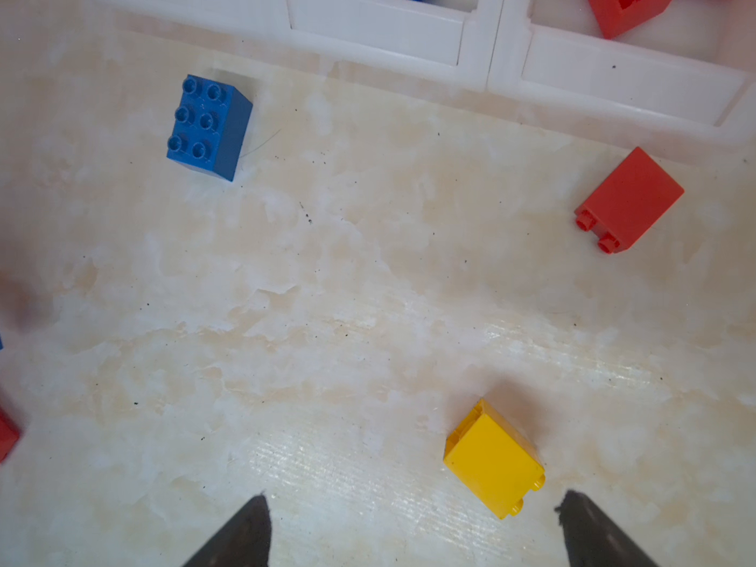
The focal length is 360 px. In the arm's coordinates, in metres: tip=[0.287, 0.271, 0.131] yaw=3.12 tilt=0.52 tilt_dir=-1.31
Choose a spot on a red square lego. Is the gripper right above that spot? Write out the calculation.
Red square lego: at (628, 200)
Where the gripper would land: (444, 408)
Error right in the picture ≈ 0.096 m
Error up in the picture ≈ 0.105 m
Picture right, in the arm's axes = (cos(yaw), sin(yaw)) = (cos(3.12), sin(3.12)) = (-1.000, 0.022)
Picture up, in the arm's axes = (-sin(yaw), cos(yaw)) = (-0.022, -1.000)
Move = error right × picture right + error up × picture up = 0.096 × (-1.000, 0.022) + 0.105 × (-0.022, -1.000) = (-0.098, -0.103) m
Target = tip + move = (0.287, 0.271) + (-0.098, -0.103) = (0.189, 0.168) m
Distance to move = √((-0.098)² + (-0.103)²) = 0.142 m
Lined up (within 0.02 m)? 0.142 ≥ 0.02, so no
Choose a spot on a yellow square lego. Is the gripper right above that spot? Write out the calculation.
Yellow square lego: at (495, 458)
Where the gripper would land: (444, 408)
Error right in the picture ≈ 0.027 m
Error up in the picture ≈ -0.014 m
Picture right, in the arm's axes = (cos(yaw), sin(yaw)) = (cos(3.12), sin(3.12)) = (-1.000, 0.022)
Picture up, in the arm's axes = (-sin(yaw), cos(yaw)) = (-0.022, -1.000)
Move = error right × picture right + error up × picture up = 0.027 × (-1.000, 0.022) + (-0.014) × (-0.022, -1.000) = (-0.027, 0.015) m
Target = tip + move = (0.287, 0.271) + (-0.027, 0.015) = (0.260, 0.286) m
Distance to move = √((-0.027)² + 0.015²) = 0.031 m
Lined up (within 0.02 m)? 0.031 ≥ 0.02, so no
